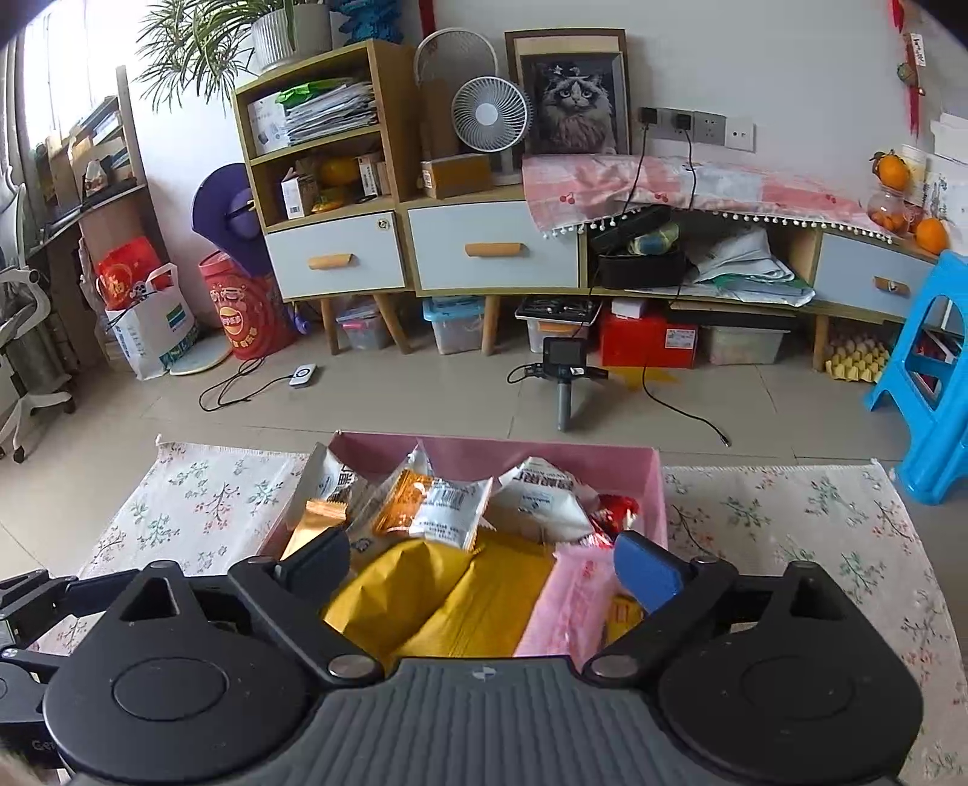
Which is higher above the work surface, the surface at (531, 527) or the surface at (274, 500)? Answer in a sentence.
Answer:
It's the surface at (531, 527).
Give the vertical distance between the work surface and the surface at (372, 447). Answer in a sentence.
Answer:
Its height is 1.2in.
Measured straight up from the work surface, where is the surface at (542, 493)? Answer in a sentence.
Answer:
It's 2.0in up.
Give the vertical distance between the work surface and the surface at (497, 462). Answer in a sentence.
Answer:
Its height is 1.0in.
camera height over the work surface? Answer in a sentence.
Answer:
It's 10.6in up.
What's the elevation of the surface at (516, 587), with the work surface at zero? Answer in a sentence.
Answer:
It's 1.9in up.
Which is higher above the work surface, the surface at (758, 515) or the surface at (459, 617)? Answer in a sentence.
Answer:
The surface at (459, 617) is higher.
